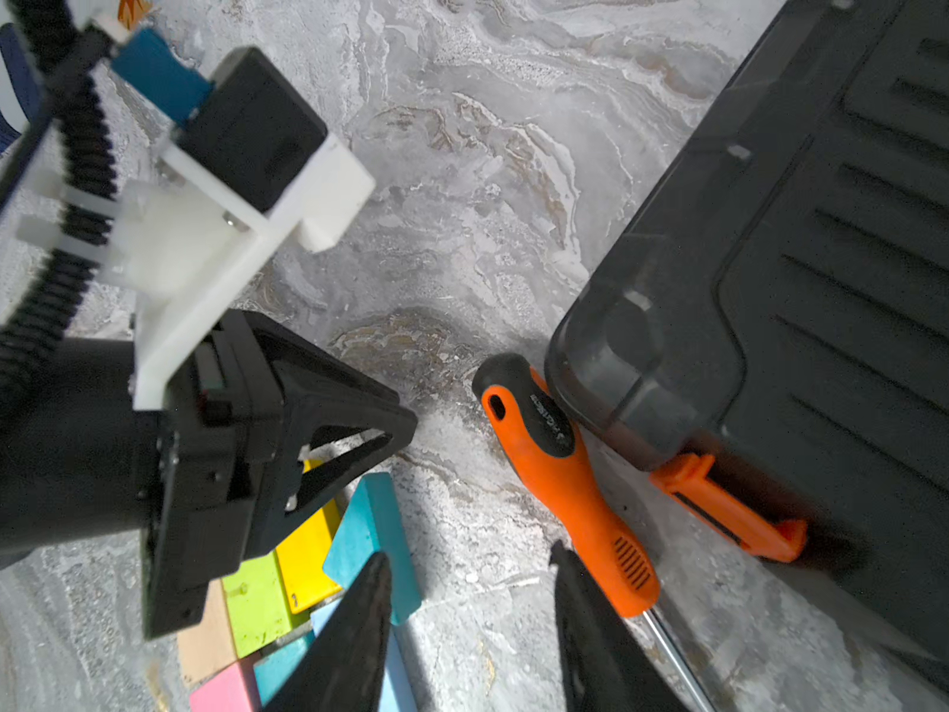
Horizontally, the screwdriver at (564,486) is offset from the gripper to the right.
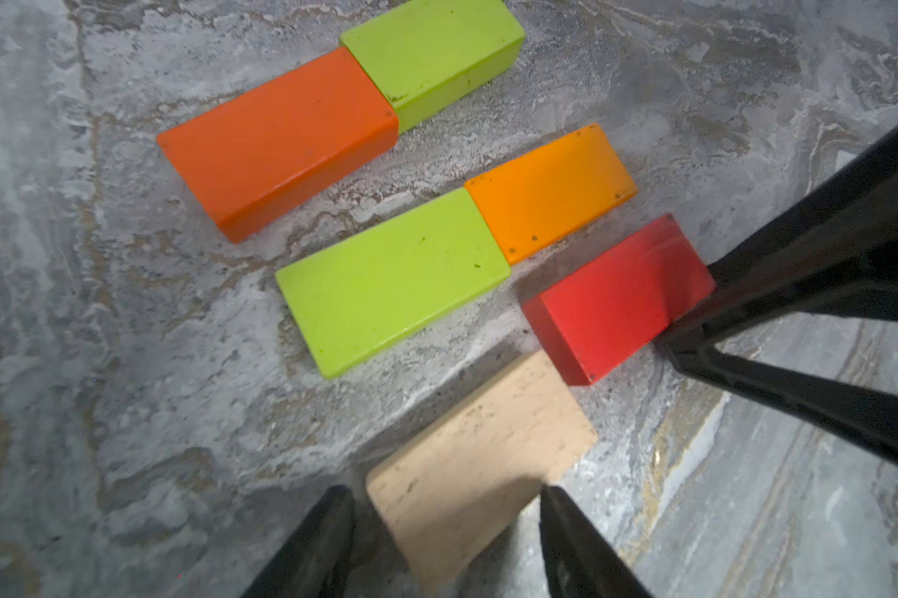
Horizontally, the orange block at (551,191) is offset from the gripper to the right.
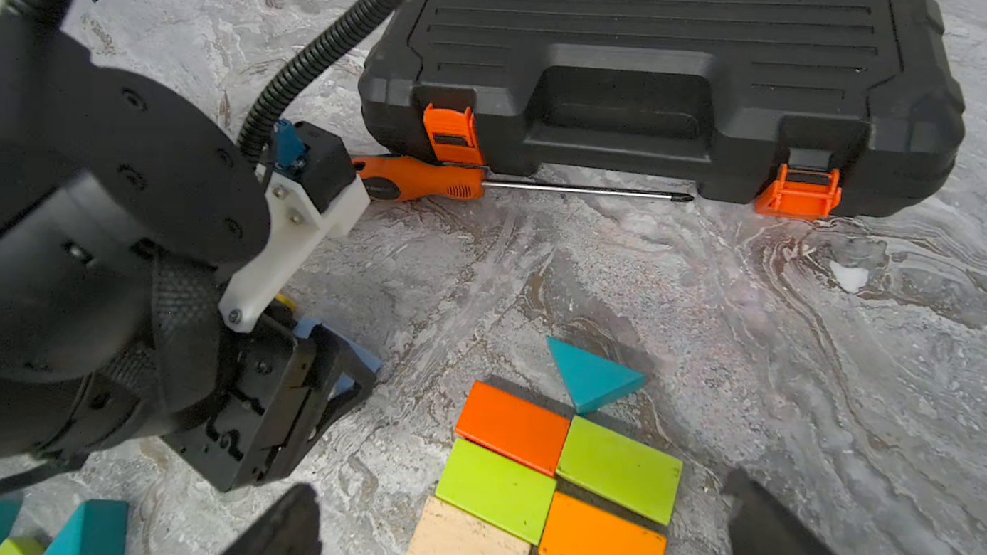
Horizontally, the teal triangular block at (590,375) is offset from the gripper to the right.
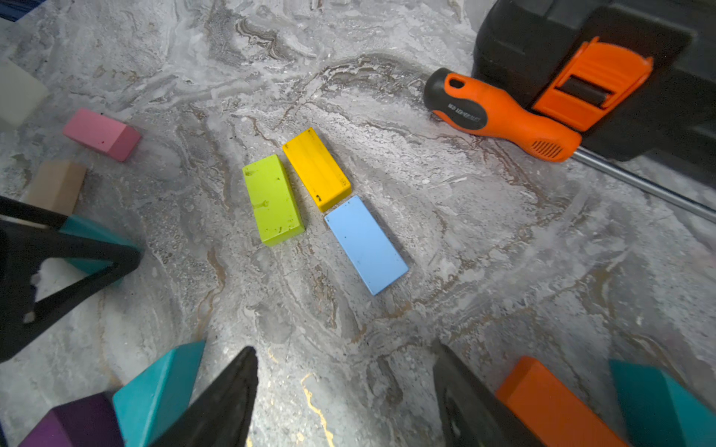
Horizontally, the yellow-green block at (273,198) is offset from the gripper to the left.
